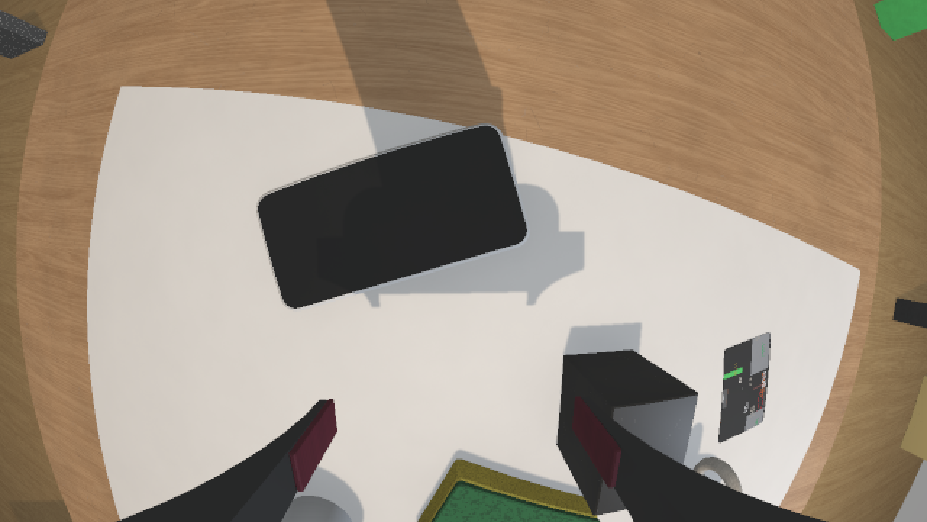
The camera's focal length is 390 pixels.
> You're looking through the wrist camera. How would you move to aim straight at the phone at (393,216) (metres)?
Left 0.034 meters / up 0.072 meters.
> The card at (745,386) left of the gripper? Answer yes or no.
No.
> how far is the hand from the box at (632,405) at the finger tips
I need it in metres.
0.086 meters.
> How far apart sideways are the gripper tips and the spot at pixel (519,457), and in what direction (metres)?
Right 0.044 meters.
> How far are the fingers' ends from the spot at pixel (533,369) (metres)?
0.119 meters.
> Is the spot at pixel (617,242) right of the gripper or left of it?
Right.
